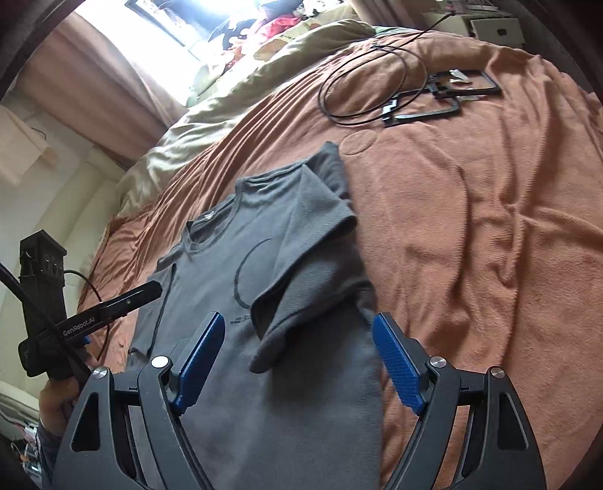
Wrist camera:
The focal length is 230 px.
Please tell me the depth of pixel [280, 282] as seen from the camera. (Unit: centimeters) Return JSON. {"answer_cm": 17.3}
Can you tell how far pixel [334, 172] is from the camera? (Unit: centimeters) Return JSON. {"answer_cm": 23.4}
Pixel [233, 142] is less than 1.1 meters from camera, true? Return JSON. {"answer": true}
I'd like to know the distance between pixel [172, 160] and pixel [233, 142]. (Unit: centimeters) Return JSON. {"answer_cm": 43.2}
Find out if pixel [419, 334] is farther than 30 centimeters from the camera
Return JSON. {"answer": false}
